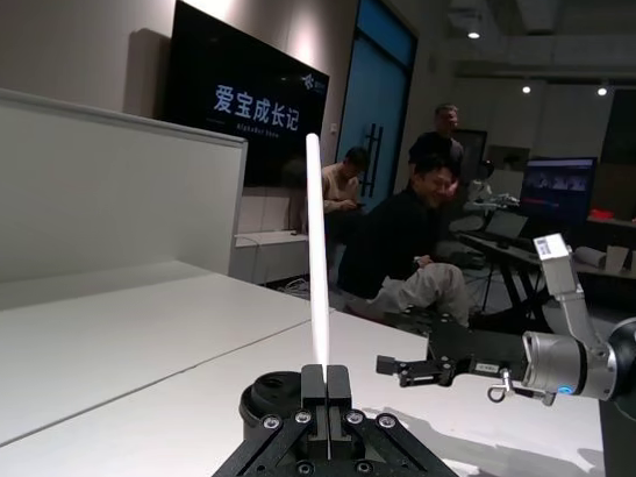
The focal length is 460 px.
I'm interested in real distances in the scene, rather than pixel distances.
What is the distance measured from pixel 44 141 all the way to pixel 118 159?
0.627 feet

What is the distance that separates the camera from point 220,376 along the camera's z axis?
67.1 centimetres

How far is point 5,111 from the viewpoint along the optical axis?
85.2cm

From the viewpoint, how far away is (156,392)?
0.60 m

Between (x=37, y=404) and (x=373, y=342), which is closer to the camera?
(x=37, y=404)

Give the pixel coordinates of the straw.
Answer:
(318,247)

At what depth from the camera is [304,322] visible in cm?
95.7

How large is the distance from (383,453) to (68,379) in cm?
58.0

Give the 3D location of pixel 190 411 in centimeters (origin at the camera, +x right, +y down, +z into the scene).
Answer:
(-16.0, 21.6, 56.7)

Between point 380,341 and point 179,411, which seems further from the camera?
point 380,341

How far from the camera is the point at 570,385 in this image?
470mm

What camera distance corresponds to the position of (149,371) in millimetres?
653

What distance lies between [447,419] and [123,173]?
931 millimetres

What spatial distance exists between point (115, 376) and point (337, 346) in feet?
1.26

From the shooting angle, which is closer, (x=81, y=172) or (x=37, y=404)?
(x=37, y=404)

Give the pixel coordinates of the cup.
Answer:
(265,403)

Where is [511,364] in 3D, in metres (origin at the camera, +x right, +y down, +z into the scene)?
(0.202, 0.132, 0.483)

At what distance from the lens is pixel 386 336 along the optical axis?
93.1cm

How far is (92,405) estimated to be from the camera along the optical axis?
1.784ft
